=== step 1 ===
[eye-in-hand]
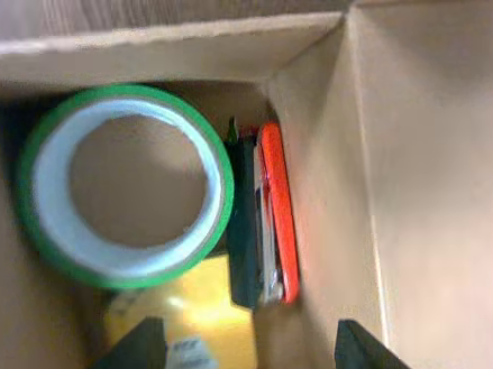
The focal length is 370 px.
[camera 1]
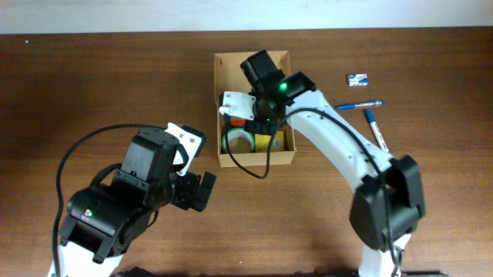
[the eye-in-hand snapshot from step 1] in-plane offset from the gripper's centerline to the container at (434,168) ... 3 inches right / 1 inch up
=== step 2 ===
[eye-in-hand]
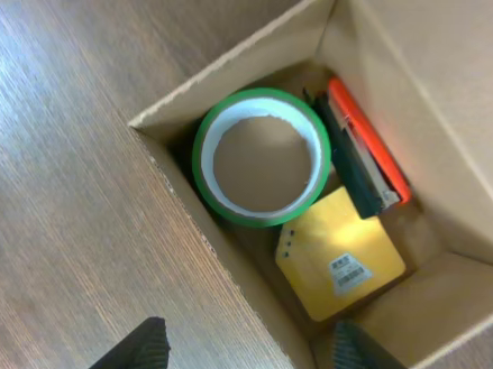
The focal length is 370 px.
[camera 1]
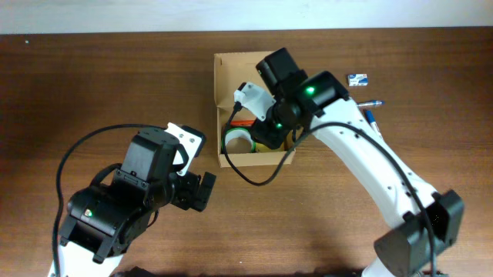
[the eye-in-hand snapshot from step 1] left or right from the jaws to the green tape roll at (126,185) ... left
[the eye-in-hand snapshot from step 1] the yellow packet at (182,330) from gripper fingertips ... 5 inches
